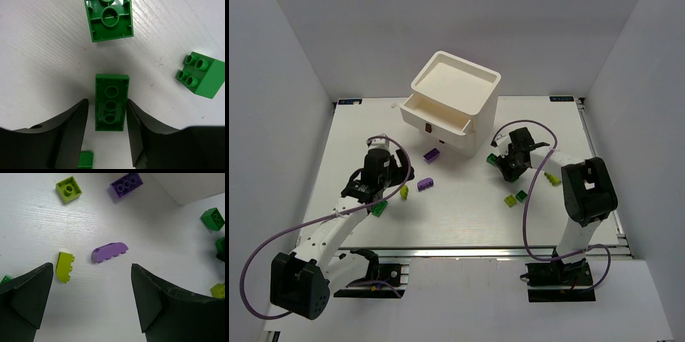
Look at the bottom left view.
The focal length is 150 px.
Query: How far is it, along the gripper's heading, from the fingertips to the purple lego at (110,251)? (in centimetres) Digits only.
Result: 8.3
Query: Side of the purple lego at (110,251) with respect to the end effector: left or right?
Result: right
